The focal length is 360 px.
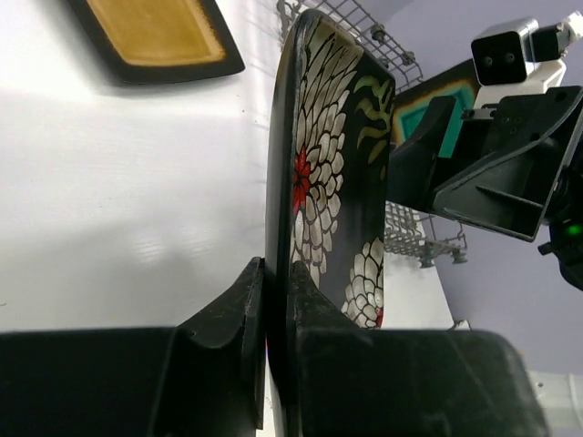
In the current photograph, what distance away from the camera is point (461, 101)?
64.4 cm

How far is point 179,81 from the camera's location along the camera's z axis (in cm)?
39.1

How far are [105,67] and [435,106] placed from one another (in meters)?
0.314

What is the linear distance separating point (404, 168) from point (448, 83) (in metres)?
0.477

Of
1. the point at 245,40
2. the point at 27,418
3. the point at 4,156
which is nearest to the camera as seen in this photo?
the point at 27,418

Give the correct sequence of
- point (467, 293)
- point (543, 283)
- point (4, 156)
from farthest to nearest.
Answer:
point (467, 293)
point (543, 283)
point (4, 156)

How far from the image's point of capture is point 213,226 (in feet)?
1.268

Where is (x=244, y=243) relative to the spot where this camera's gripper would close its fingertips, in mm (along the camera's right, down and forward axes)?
(-51, 7, 261)

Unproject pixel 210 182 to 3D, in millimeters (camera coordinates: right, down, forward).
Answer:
(-94, -46, 400)

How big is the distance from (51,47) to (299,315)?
0.362 metres

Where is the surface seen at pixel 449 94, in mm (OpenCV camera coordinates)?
(289, -241, 658)

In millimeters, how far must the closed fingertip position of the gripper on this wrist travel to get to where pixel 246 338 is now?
74

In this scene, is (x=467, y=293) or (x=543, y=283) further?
(x=467, y=293)

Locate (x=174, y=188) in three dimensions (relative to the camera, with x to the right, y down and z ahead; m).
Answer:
(-0.122, -0.037, 0.364)

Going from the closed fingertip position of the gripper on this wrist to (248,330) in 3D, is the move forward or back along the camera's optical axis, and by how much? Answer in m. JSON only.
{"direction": "back", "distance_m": 0.069}

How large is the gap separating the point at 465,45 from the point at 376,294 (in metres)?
0.719

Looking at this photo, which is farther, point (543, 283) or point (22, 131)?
point (543, 283)

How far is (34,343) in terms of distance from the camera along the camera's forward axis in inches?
1.31

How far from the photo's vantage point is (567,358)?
2.261ft

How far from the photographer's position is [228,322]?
0.263 ft

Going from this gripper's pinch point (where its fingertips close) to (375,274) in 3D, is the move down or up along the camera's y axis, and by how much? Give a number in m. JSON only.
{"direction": "down", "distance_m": 0.022}

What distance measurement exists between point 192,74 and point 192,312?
26.6 centimetres

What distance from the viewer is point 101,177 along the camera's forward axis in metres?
0.313

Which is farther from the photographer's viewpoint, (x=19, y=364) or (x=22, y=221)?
(x=22, y=221)

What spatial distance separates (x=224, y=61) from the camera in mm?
448

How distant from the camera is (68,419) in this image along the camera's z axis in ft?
0.096

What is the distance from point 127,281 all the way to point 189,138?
172 mm
